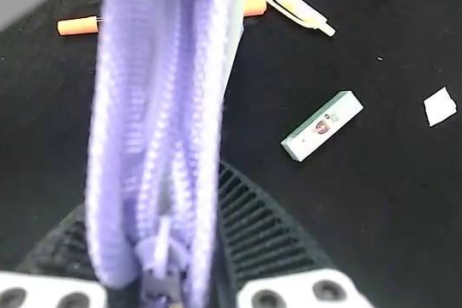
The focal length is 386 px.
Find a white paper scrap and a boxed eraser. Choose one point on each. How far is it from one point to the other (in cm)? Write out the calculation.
White paper scrap: at (440, 105), depth ≈ 29.5 cm
Boxed eraser: at (321, 126), depth ≈ 27.6 cm
Gap in the image plane ≈ 9.6 cm
Depth gap = 29.5 - 27.6 = 1.9 cm
Total distance = sqrt(gap in the image plane^2 + depth gap^2) = sqrt(9.6^2 + 1.9^2) = 9.8 cm
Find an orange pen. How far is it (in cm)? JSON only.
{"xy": [77, 26], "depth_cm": 26.8}
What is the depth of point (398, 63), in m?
0.29
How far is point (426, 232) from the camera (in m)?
0.29
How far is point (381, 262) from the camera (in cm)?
29.2
